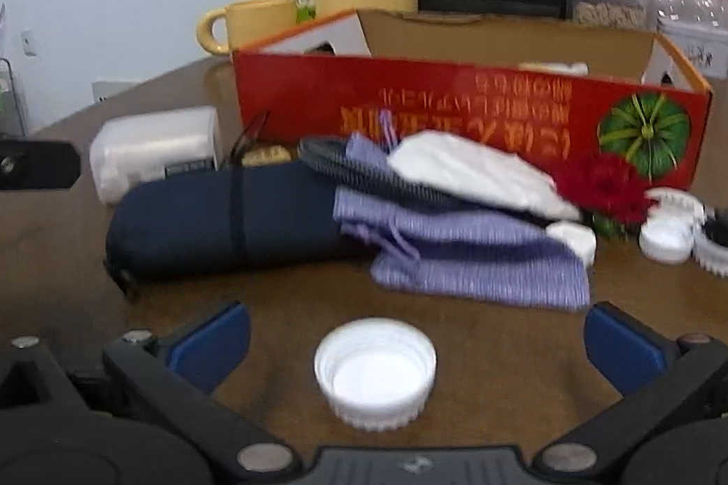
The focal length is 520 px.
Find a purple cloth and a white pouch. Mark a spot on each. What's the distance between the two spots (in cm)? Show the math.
Purple cloth: pixel (475, 260), depth ≈ 23.2 cm
White pouch: pixel (475, 175), depth ≈ 25.3 cm
Offset in the image plane ≈ 3.8 cm
Depth offset = 25.3 − 23.2 = 2.1 cm
Total distance = √(offset in the image plane² + depth offset²) = √(3.8² + 2.1²) = 4.3 cm
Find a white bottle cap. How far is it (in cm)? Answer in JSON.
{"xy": [375, 373], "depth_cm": 16.6}
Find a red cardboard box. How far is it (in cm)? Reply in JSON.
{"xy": [468, 118], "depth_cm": 32.2}
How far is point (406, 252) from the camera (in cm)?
22.3
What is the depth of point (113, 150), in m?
0.284
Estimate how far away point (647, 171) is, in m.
0.302
